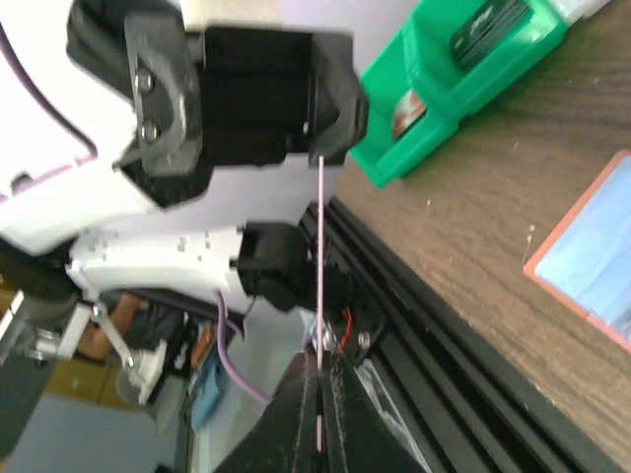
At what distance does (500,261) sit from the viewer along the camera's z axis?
313mm

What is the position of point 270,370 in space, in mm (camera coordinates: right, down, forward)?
(-68, 211, 606)

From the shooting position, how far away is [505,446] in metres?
0.25

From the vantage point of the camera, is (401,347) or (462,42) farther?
(462,42)

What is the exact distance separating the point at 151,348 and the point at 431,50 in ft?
4.40

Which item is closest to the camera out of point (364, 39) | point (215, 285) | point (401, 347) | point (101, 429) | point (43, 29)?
point (401, 347)

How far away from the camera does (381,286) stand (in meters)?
0.45

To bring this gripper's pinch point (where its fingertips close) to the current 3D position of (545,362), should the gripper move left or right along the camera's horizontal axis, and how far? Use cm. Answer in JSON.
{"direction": "right", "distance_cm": 15.2}

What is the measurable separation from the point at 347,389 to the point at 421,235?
0.36 metres

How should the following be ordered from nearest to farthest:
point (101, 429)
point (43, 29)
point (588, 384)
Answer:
point (588, 384) < point (43, 29) < point (101, 429)

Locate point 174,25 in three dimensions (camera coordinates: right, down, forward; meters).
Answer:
(-0.055, -0.084, 0.151)

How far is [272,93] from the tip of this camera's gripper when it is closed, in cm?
15.0

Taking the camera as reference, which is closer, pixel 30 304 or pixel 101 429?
pixel 30 304

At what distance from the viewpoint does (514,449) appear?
0.25m

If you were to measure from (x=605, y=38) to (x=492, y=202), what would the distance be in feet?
0.51

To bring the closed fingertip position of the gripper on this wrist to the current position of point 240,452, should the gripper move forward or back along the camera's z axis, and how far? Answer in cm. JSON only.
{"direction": "back", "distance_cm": 4.1}

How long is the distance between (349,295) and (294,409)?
1.324 ft

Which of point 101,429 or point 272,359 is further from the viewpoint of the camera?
point 101,429

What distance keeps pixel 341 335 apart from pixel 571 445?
0.849ft

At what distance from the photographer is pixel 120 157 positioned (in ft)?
1.00

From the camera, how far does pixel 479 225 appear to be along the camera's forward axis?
349mm

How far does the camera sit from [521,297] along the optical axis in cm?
28.5

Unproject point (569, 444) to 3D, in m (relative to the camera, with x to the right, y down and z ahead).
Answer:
(0.149, 0.122, 0.222)

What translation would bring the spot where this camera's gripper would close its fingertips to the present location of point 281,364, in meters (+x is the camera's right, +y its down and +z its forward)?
(-0.050, 0.159, 0.488)

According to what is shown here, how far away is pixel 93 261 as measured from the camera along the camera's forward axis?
42.2 centimetres

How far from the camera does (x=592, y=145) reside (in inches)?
11.15

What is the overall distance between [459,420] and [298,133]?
24.2 cm
